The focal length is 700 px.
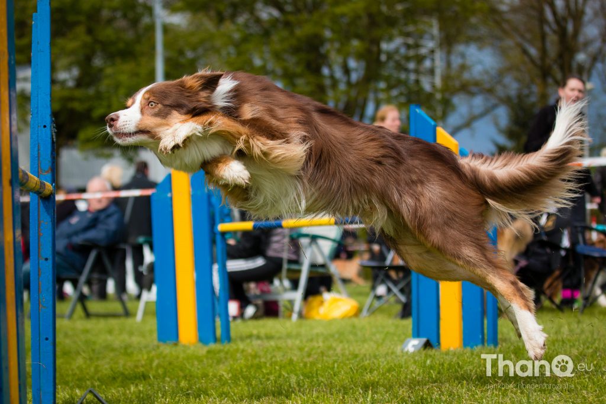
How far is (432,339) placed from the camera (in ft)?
18.1

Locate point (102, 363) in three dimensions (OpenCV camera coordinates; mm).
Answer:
(-1654, 1334, 5738)

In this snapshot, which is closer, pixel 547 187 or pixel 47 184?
pixel 47 184

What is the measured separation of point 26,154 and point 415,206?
2727cm

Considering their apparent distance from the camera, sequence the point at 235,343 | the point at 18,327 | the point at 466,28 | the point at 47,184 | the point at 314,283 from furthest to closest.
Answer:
1. the point at 466,28
2. the point at 314,283
3. the point at 235,343
4. the point at 47,184
5. the point at 18,327

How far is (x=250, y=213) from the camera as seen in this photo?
428 centimetres

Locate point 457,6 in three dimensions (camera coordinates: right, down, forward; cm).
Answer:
(432, -547, 1948)

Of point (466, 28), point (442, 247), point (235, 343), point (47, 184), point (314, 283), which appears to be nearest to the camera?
point (47, 184)

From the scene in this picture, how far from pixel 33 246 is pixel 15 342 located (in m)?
0.85

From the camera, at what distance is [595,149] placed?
1458cm

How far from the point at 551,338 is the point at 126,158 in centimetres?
2151

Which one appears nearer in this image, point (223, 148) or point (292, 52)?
point (223, 148)

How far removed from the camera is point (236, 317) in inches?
348

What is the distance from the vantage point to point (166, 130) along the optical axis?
12.8ft

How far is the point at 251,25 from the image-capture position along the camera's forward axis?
20141 millimetres

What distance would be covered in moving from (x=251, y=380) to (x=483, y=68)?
21155 mm

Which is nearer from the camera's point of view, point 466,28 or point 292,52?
point 292,52

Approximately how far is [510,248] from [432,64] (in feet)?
50.2

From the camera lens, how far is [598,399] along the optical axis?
3.49m

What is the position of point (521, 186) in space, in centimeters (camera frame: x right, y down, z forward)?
(135, -9, 429)

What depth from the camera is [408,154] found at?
407 cm

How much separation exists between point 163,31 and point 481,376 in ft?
67.7

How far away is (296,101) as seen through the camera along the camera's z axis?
3.96m
